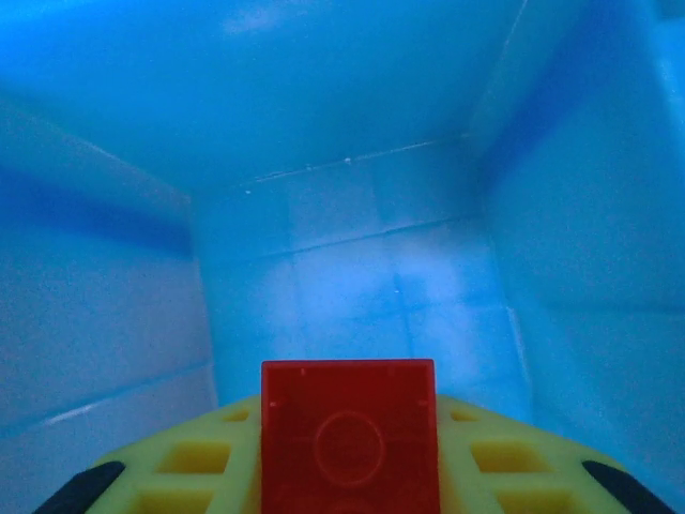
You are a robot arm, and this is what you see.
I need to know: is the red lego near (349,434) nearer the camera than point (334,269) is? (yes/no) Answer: Yes
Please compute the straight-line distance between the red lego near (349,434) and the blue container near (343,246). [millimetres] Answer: 112 mm
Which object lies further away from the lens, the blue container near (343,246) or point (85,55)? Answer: The blue container near (343,246)
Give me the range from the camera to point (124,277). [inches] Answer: 5.2 in
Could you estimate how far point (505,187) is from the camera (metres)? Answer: 0.142 m
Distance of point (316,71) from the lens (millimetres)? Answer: 111 mm
